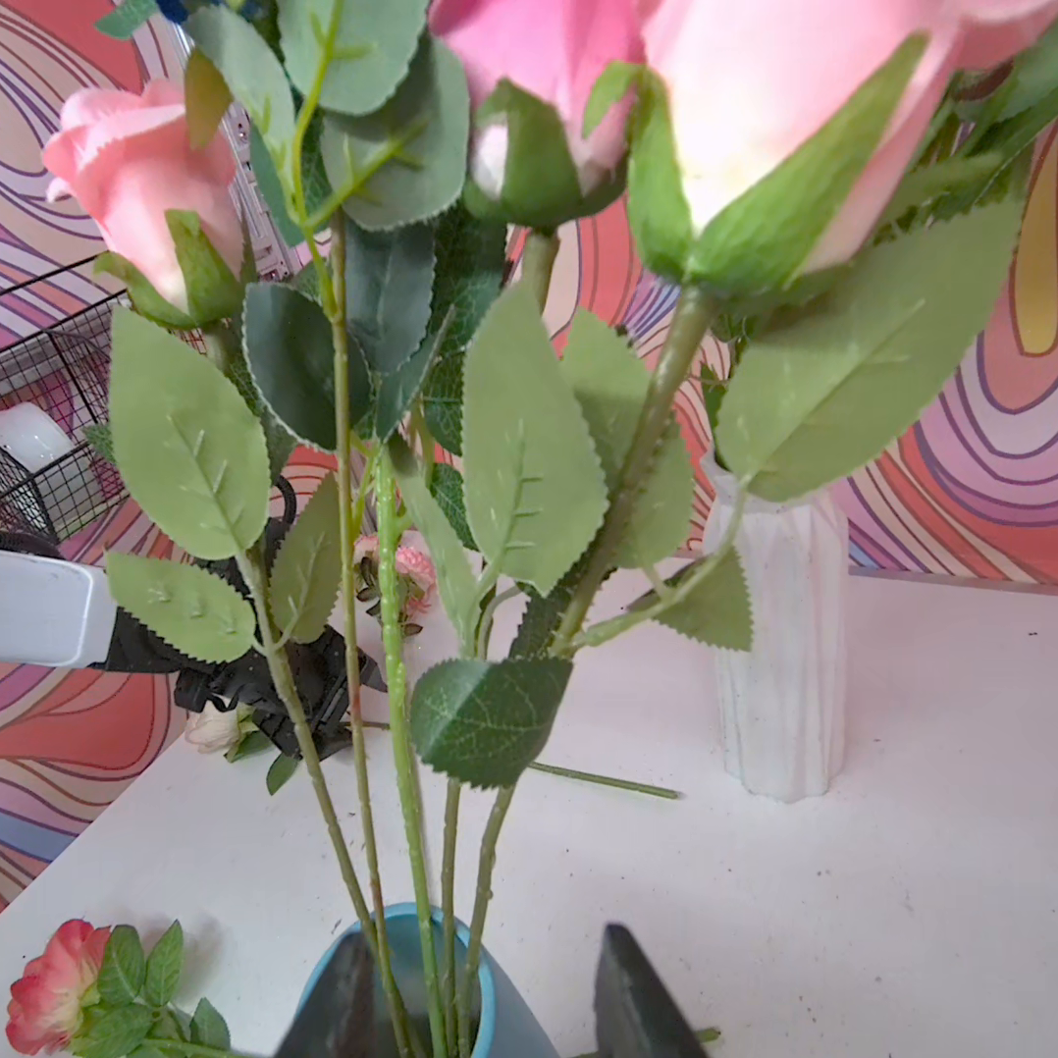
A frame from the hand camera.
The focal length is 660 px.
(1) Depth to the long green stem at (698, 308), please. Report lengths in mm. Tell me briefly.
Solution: From the lens, the long green stem at (698, 308) is about 116 mm away.
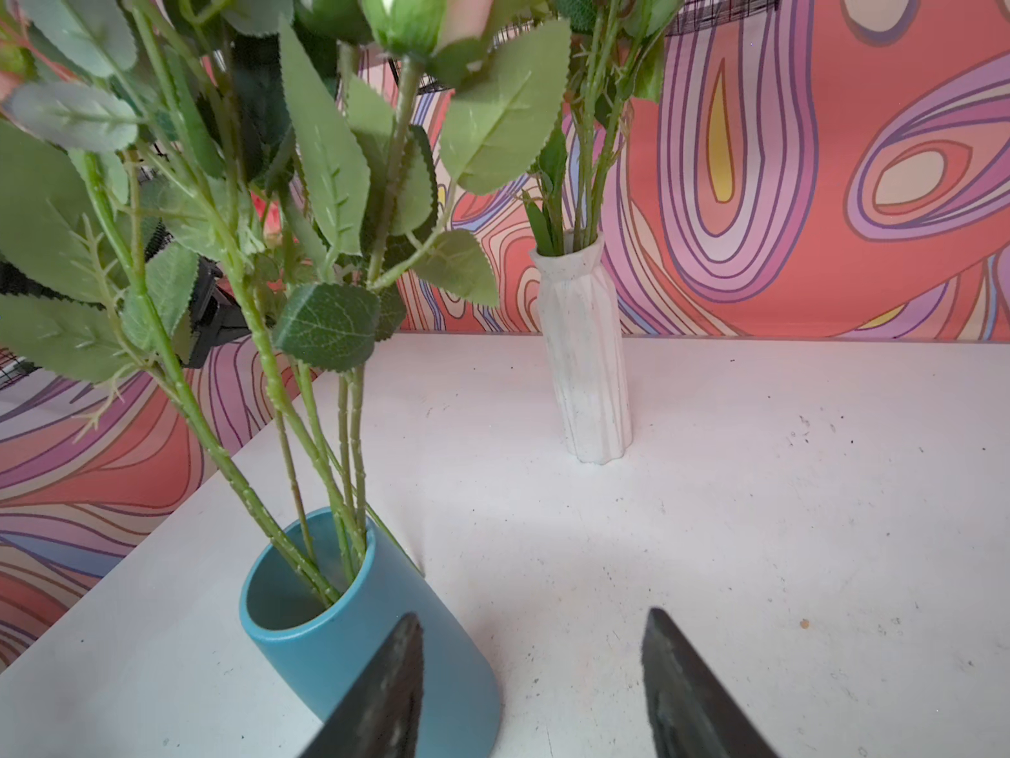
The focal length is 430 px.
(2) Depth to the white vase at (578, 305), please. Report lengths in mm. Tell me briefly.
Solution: From the lens, the white vase at (578, 305) is about 410 mm away.
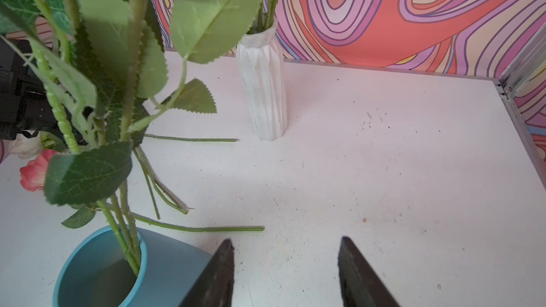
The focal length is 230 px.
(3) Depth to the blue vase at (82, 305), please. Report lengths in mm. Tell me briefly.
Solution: From the lens, the blue vase at (82, 305) is about 194 mm away.
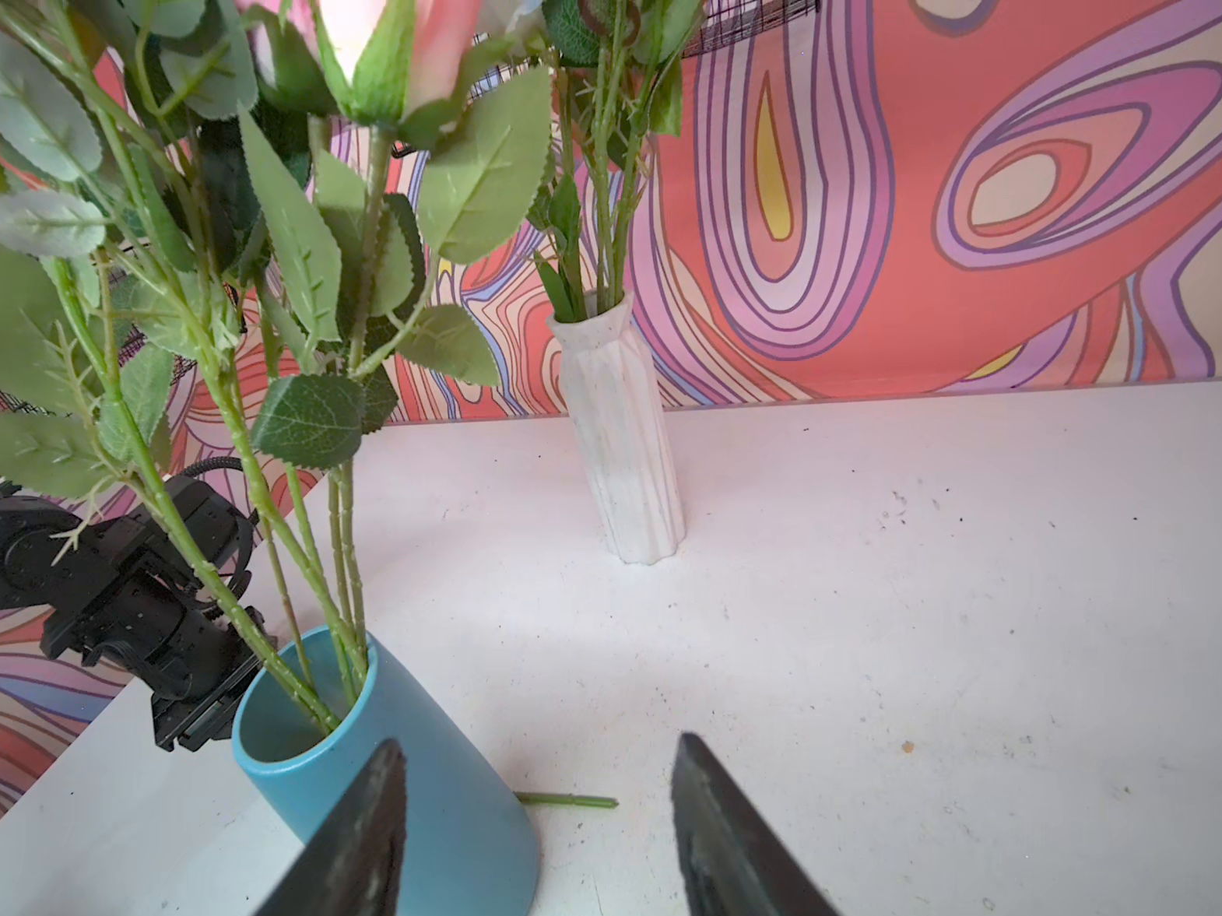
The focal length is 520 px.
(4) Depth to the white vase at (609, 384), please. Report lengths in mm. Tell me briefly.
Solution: From the lens, the white vase at (609, 384) is about 422 mm away.
